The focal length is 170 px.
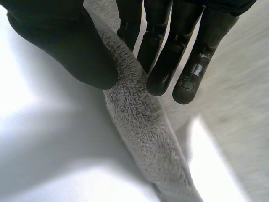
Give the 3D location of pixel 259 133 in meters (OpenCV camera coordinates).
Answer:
(0.397, 0.108, 0.514)

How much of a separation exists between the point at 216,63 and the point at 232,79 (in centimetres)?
7.8

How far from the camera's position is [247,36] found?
53.3 centimetres

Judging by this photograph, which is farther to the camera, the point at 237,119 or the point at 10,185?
the point at 237,119

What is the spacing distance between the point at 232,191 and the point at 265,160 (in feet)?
0.458

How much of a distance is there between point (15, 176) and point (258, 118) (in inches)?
24.44

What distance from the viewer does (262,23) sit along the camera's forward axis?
51.2 centimetres

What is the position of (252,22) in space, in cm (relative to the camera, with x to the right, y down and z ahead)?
(38.3, -24.8, 52.6)

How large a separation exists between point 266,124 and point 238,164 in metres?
0.158

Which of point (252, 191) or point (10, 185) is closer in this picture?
point (10, 185)

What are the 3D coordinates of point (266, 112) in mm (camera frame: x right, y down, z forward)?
(411, 40, 504)

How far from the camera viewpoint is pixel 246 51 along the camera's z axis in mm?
535

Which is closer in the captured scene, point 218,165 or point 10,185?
point 10,185

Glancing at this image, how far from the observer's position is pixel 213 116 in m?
0.593

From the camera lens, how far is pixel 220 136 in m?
0.579

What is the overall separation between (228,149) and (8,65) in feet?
2.092

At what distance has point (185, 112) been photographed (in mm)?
606

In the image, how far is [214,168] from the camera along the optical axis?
50.3 cm

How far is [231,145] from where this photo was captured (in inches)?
22.02

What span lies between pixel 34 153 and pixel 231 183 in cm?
59.4

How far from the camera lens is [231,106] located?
0.561 meters
